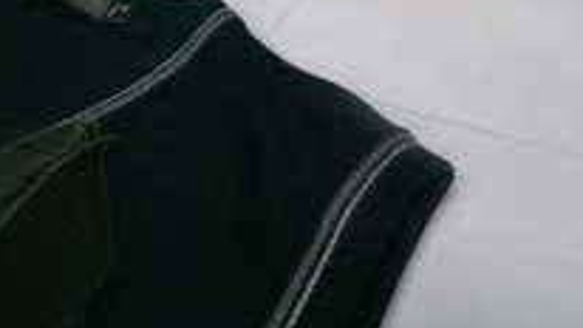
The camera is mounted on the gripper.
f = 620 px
please estimate depth for the point at 307,320
In centimetres, please. Roughly is fine.
18
please estimate depth for the point at 493,190
In centimetres, please. Roughly is fine.
21
Need depth of the point at 270,66 from the camera. In centimetres, please. Roughly is fine.
25
From where the camera stands, is the point at 397,258 or the point at 233,15 closer?
point at 397,258
